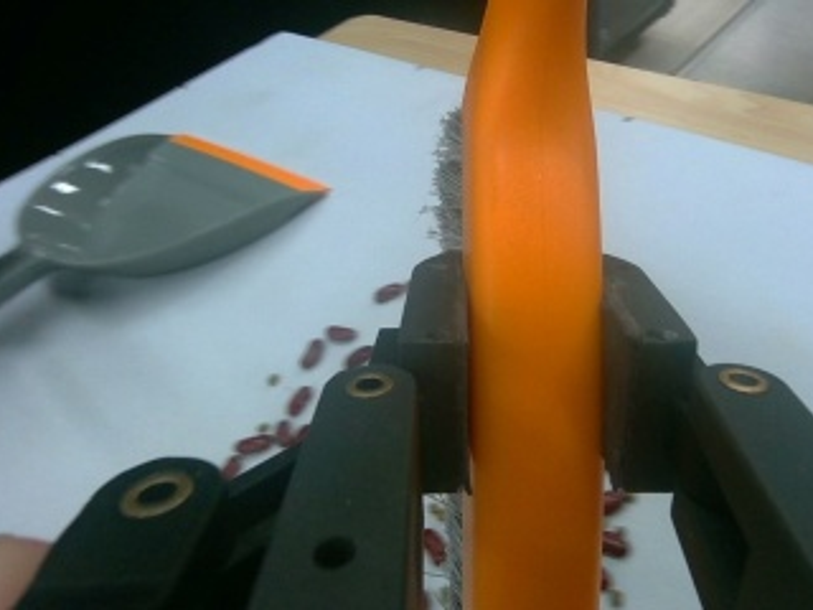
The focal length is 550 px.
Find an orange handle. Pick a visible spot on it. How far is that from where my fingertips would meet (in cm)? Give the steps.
Where the fingertips would meet: at (525, 337), depth: about 11.2 cm
Orange handle: at (532, 242), depth: about 7.3 cm
Forward = object depth - fingertip depth = 7.3 - 11.2 = -3.9 cm
Right of the fingertips: about -0.2 cm
Down from the fingertips: about -1.5 cm
Total distance = sqrt(forward^2 + right^2 + down^2) = sqrt((-3.9)^2 + (-0.2)^2 + (-1.5)^2) = 4.2 cm
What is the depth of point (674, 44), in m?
1.815
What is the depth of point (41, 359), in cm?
30.8
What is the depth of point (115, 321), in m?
0.321
